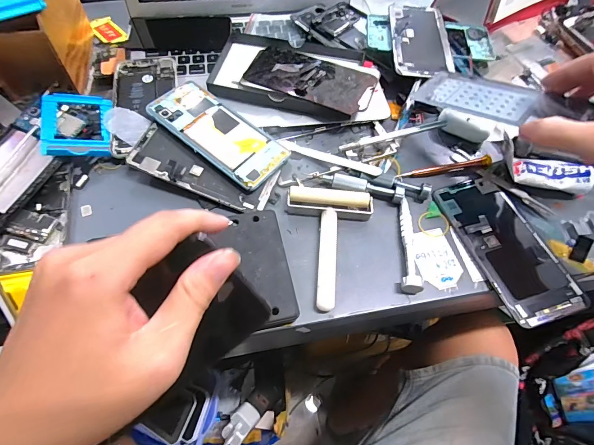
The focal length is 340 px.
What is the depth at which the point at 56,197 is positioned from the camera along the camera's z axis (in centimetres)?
33.0

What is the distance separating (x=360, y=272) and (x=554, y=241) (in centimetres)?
19.9

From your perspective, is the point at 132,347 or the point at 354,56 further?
the point at 354,56

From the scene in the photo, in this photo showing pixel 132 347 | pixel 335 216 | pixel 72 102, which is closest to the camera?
pixel 132 347

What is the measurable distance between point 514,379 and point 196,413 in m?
0.535

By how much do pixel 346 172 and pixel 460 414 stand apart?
35.5cm

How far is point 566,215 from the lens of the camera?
366mm

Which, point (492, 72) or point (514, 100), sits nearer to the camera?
point (514, 100)

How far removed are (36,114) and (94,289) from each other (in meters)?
0.321

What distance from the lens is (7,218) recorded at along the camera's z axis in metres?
0.303

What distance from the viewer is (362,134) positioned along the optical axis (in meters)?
0.403

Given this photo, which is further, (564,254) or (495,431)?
(495,431)

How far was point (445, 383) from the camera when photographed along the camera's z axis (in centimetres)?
48.5

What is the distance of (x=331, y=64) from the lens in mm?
413

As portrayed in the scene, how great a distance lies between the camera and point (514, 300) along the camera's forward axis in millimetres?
310

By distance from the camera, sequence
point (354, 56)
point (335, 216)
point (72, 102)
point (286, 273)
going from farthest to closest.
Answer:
point (354, 56) → point (72, 102) → point (335, 216) → point (286, 273)

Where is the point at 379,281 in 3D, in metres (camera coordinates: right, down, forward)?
(0.076, 0.055, 0.318)

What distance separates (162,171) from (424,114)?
12.36 inches

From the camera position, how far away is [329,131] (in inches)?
15.82

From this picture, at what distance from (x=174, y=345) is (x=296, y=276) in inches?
6.37

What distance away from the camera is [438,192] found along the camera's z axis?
369 mm

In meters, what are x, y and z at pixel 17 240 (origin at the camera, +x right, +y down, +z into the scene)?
(-0.266, 0.017, 0.300)

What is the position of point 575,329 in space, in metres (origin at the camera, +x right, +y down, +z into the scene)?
(0.539, 0.208, 0.688)
